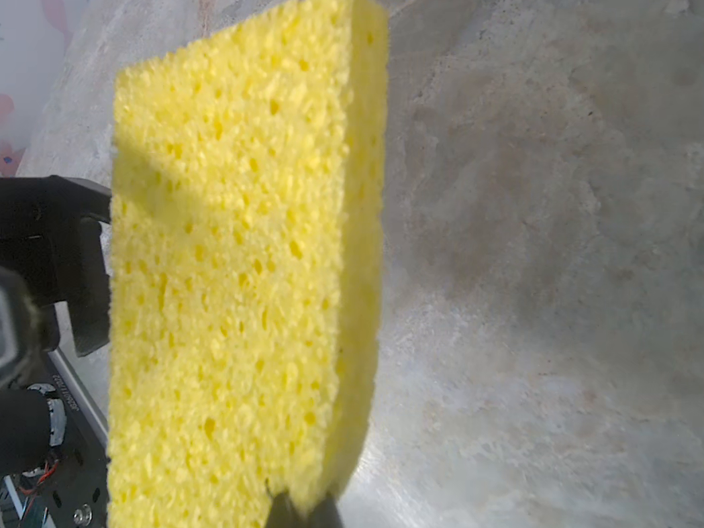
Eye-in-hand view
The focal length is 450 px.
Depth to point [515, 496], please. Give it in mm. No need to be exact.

It's 211 mm away.

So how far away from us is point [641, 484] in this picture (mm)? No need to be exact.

The depth is 193 mm.

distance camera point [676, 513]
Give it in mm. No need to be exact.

I'd estimate 188 mm.

